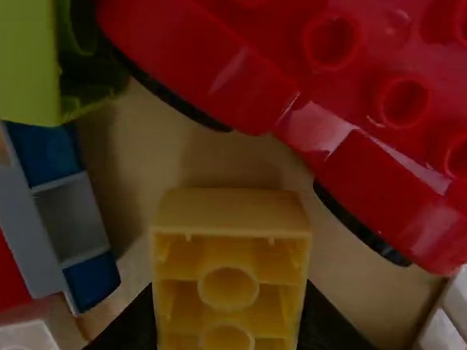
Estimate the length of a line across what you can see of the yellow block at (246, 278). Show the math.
Real span: about 3.2 cm
Edge pixels: (152, 278), (306, 278)
Span in pixels = 306 - 152 = 154 px
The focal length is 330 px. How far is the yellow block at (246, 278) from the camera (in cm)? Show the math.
Distance = focal length * real span / span in pixels = 330 * 3.2 / 154 = 6.9 cm
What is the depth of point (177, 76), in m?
0.046
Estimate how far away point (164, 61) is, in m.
0.045
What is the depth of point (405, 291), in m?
0.097
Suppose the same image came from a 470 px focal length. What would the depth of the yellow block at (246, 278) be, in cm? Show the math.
Distance = focal length * real span / span in pixels = 470 * 3.2 / 154 = 9.8 cm
